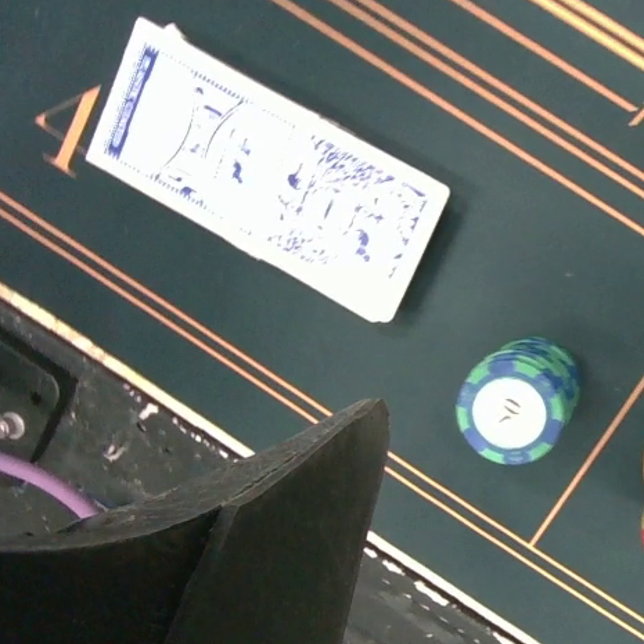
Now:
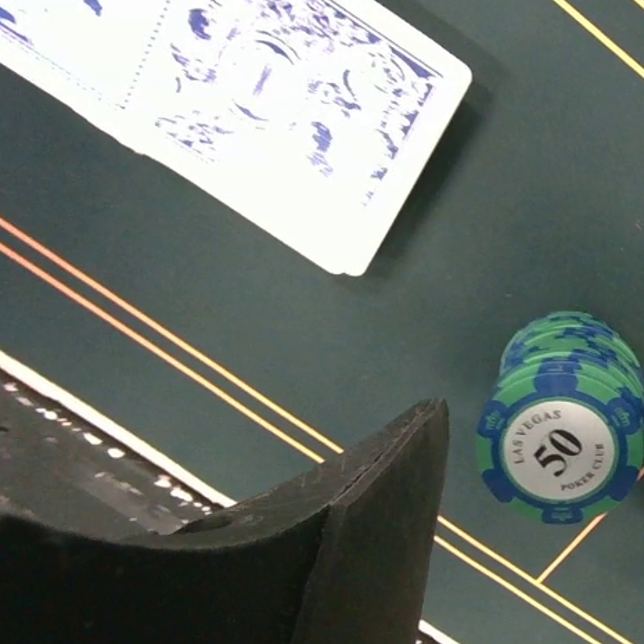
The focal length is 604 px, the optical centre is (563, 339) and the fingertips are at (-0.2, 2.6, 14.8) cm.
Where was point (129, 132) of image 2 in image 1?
[253, 247]
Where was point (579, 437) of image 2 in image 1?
[520, 402]
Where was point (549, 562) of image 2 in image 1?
[538, 525]
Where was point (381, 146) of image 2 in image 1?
[398, 239]
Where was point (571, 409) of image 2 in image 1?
[512, 383]
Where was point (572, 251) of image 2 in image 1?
[527, 295]
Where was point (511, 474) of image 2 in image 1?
[481, 430]
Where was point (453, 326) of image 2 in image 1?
[453, 352]
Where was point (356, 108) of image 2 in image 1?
[382, 218]
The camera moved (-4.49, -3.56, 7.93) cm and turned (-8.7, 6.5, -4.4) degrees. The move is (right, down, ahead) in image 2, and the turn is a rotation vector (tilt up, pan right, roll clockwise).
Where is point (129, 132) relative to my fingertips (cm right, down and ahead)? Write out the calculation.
In image 1: (253, 247)
Lens distortion: too large to triangulate
Estimated depth ~ 15.4 cm
Right of the camera ~ -11.3 cm
Down from the camera ~ -5.4 cm
Offset = (right, down, depth) - fingertips = (-11.3, -5.4, 15.4) - (-0.2, 2.6, 14.8) = (-11.1, -8.0, 0.6) cm
Between the fingers? no
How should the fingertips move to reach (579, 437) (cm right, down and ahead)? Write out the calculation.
In image 1: (520, 402)
Lens distortion: small
Corrected for the turn = (520, 402) rotated by (8.7, -6.5, 4.4) degrees = (449, 304)
Shift in y = 304 - 437 = -133 px
Pixels from centre = 304 - 339 = -35 px
Depth = (focal length * move down - pixels from centre * move ahead) / shift = (604 * (-3.56) - (-35) * 7.93) / (-133) = (-2150.24 - (-277.55)) / (-133) = -1872.69 / (-133) = 14.1 cm
Right of the camera = (x - centre x) * depth / focal length = (579 - 563) * 14.1 / 604 = 0.4 cm
Down from the camera = (y - centre y) * depth / focal length = (437 - 339) * 14.1 / 604 = 2.3 cm
Offset = (right, down, depth) - fingertips = (0.4, 2.3, 14.1) - (-0.2, 2.6, 14.8) = (0.6, -0.3, -0.7) cm
Between the fingers? yes
